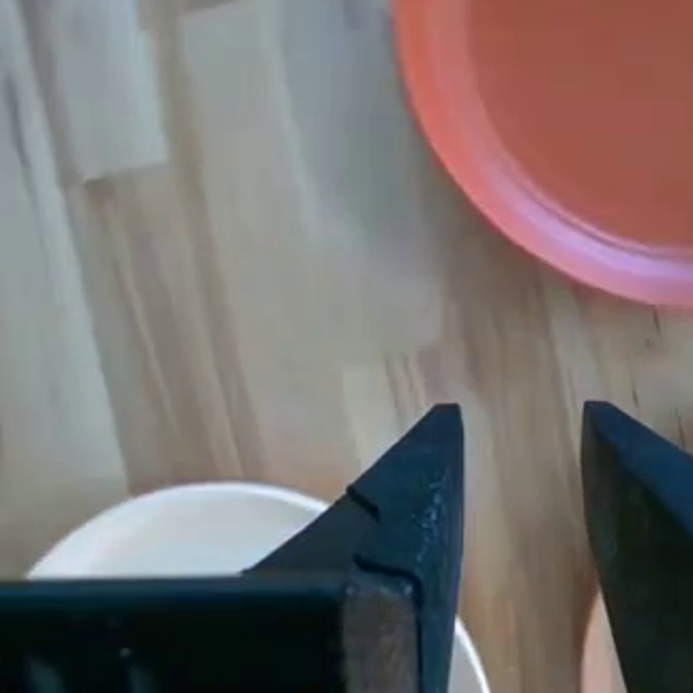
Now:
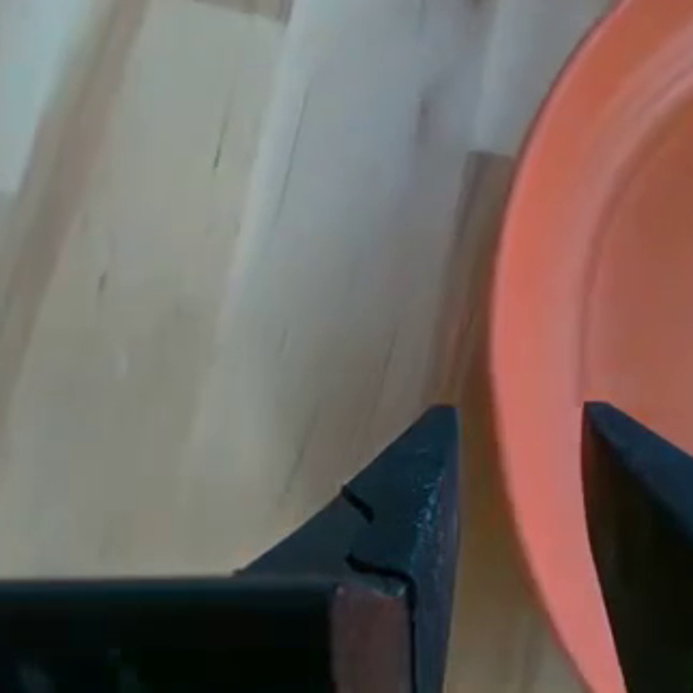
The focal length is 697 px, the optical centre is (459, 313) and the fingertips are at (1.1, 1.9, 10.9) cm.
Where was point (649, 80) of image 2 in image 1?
out of view
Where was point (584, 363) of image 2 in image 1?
[499, 134]
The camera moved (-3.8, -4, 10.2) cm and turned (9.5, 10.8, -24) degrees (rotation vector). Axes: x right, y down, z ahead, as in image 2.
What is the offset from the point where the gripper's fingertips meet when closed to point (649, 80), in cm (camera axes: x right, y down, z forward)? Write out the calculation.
Same point in image 1: out of view, so can't triangulate
Estimated depth ≈ 14.0 cm
Right of the camera = (x − centre x) × depth ÷ focal length = (649 − 459) × 14.0 ÷ 697 = 3.8 cm
Down from the camera = (y − centre y) × depth ÷ focal length = (80 − 313) × 14.0 ÷ 697 = -4.7 cm
From the fingertips = (right, down, depth) − fingertips = (3.8, -4.7, 14.0) − (1.1, 1.9, 10.9) = (2.7, -6.6, 3.1) cm
Would the fingertips close on that exact spot? no
